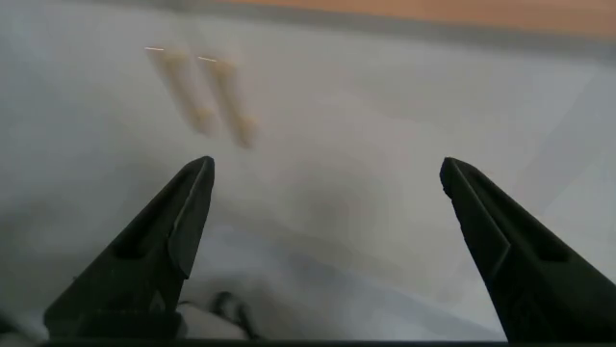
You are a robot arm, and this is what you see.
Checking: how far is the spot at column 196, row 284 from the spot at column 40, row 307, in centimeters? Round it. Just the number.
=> 38
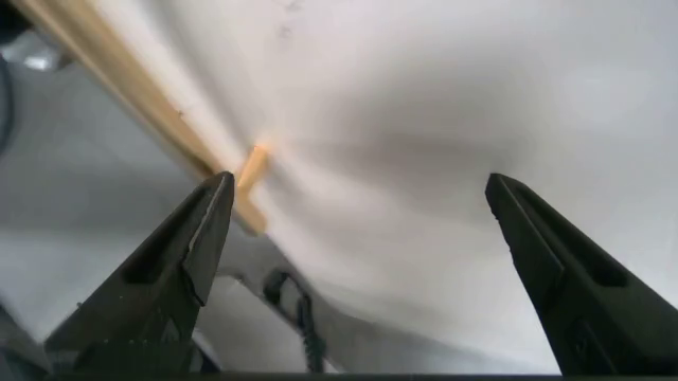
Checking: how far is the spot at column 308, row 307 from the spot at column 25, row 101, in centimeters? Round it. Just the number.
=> 59
